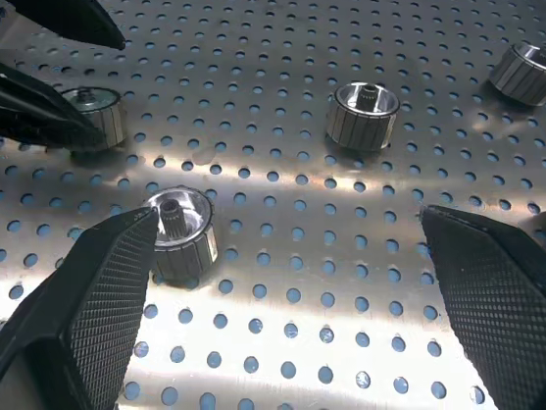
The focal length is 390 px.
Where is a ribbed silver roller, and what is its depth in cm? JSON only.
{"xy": [363, 111], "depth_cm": 20.8}
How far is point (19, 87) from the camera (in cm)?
14.4
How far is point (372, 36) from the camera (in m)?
0.307
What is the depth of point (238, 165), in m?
0.226
